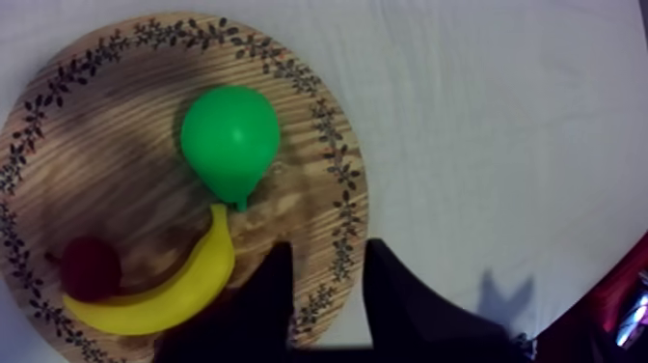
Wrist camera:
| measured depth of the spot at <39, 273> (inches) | 9.2 |
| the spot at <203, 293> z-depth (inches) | 10.5 |
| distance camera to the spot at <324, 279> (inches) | 13.2 |
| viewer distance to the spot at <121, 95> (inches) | 10.0 |
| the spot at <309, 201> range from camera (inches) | 12.8 |
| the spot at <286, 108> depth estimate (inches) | 12.1 |
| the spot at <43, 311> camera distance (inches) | 9.3 |
